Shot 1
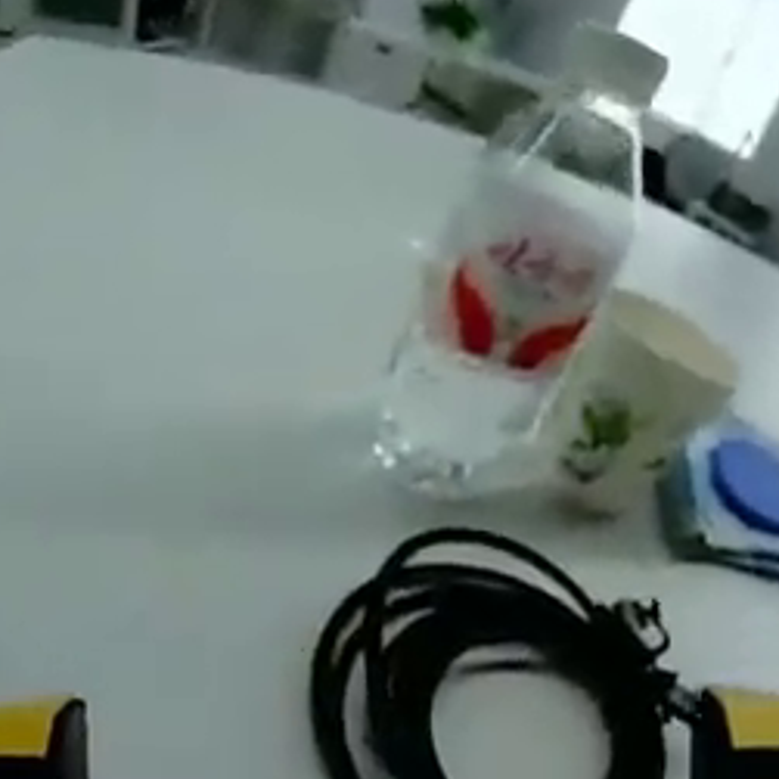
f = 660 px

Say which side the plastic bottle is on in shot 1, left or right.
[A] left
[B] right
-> [B]
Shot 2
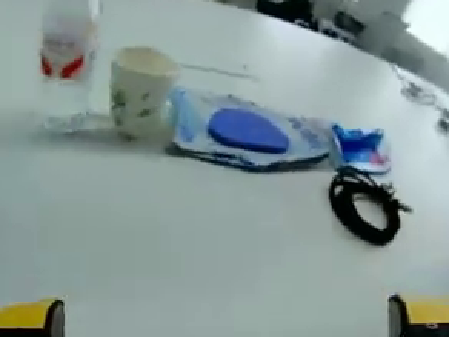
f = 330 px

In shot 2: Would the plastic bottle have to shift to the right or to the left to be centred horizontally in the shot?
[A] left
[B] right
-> [B]
